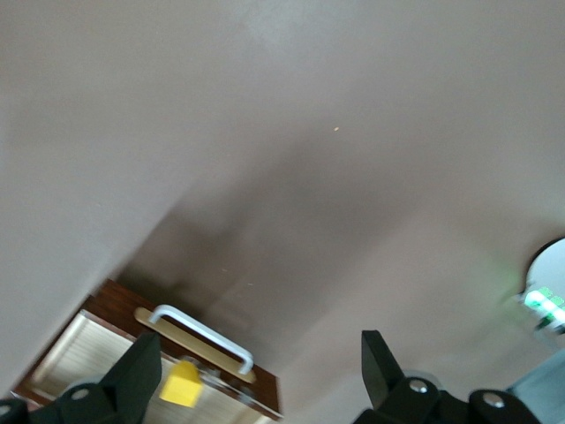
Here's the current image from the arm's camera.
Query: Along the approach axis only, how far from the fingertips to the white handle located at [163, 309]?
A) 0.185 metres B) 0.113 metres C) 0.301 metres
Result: C
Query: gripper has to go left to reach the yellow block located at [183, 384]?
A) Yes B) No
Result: A
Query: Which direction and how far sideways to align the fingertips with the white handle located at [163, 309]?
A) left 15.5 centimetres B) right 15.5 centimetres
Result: A
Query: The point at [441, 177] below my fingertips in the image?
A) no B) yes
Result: A
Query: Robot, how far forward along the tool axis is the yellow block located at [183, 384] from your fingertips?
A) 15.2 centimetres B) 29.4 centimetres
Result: B
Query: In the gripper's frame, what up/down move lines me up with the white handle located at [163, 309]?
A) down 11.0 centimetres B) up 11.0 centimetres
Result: A
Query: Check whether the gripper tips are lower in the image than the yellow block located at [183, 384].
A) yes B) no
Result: B
